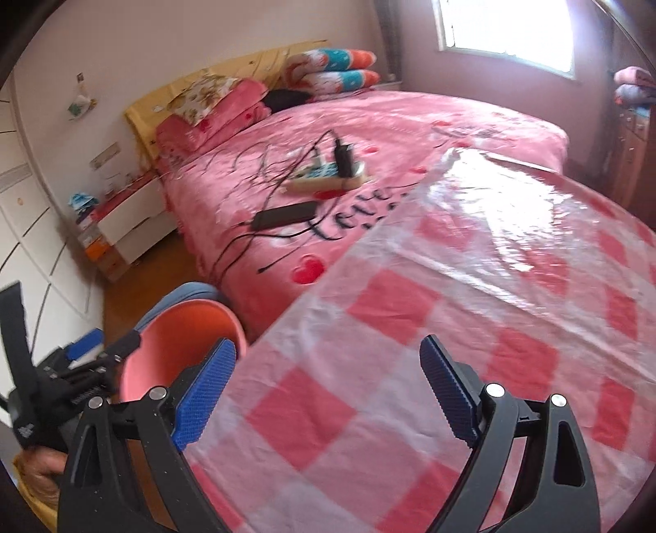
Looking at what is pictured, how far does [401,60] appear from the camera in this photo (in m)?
1.997

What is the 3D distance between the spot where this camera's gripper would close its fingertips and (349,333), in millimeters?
55

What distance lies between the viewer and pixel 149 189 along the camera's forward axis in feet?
3.945

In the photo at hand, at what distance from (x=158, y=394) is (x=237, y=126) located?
160.1 cm

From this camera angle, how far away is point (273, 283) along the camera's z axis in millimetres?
363

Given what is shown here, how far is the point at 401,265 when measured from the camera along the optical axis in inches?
8.57

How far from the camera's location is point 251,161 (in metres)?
0.825

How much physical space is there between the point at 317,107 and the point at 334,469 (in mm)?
1672

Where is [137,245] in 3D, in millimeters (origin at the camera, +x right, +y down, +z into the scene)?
(-1288, -174, 1329)

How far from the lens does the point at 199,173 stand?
0.895 m

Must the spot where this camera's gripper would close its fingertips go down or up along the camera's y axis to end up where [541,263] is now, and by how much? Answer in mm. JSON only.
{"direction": "up", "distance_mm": 45}

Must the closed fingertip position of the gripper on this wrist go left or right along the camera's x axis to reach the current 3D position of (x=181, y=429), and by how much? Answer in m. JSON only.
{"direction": "left", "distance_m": 0.047}

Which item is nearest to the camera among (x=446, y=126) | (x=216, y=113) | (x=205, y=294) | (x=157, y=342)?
(x=157, y=342)

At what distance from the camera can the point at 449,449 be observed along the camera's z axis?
0.110m

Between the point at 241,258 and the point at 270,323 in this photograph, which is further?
the point at 241,258

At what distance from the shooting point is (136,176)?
137.0 cm

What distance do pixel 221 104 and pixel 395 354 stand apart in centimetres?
154.6

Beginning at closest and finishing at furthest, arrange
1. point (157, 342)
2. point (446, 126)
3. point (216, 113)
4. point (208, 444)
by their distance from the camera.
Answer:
point (208, 444) → point (157, 342) → point (446, 126) → point (216, 113)

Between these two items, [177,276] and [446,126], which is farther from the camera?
[177,276]

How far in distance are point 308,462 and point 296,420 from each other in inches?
1.21

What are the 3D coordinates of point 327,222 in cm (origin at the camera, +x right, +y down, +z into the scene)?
(-0.4, -8.8, 44.9)

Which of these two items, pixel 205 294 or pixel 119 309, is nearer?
pixel 205 294

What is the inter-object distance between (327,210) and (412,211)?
240 millimetres

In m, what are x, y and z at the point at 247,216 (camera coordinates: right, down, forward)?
(-0.183, -0.122, 0.530)

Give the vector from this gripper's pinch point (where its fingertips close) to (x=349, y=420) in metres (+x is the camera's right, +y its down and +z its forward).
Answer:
(0.011, 0.056, 0.008)

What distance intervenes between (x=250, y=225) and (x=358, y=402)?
1.442 feet

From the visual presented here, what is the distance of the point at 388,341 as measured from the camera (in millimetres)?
171
